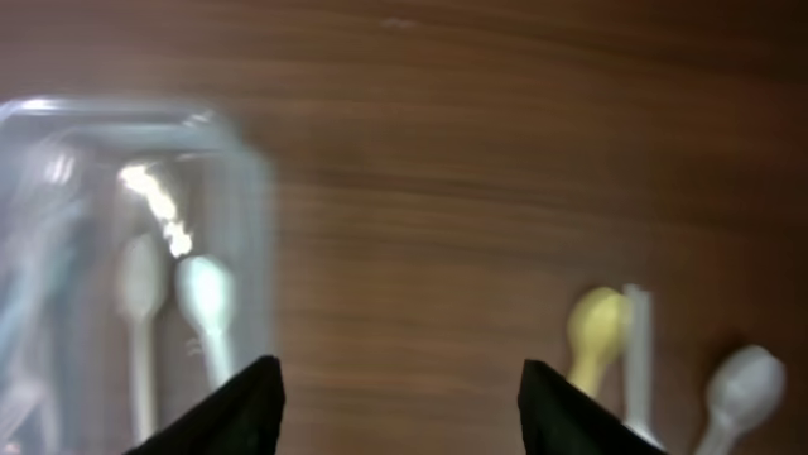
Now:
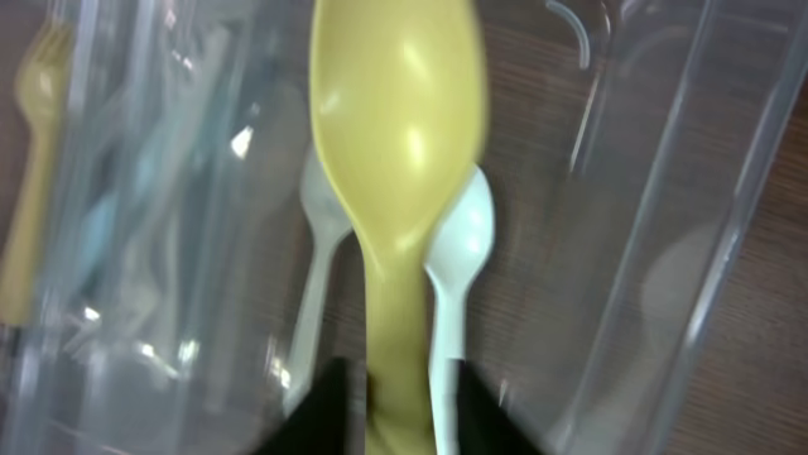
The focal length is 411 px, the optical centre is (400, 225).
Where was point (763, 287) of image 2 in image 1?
[399, 280]
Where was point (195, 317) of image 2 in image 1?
[70, 393]
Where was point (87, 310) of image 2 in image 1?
out of view
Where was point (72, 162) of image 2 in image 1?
out of view
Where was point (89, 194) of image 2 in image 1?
out of view
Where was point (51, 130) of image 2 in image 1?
out of view
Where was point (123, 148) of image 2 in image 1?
out of view
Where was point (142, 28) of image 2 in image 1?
out of view
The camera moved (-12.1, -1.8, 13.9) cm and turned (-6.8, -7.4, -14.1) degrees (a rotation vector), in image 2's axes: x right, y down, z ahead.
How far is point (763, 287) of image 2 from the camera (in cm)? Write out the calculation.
Match in image 1: (399, 280)
Lens distortion: small
With the camera's turn undone = (399, 280) rotated by (6.8, 7.4, 14.1) degrees = (444, 236)
Parallax in x = 444 − 763 = -319 px
Pixels from centre = 444 − 400 = 44 px
Depth = (focal length × move right − pixels from centre × move ahead) / parallax = (411 × (-12.1) − 44 × 13.9) / (-319) = (-4973.1 − 611.6) / (-319) = -5584.7 / (-319) = 17.5 cm
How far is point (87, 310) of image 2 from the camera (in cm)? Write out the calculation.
Match in image 1: out of view, so can't triangulate
Estimated depth ≈ 21.5 cm
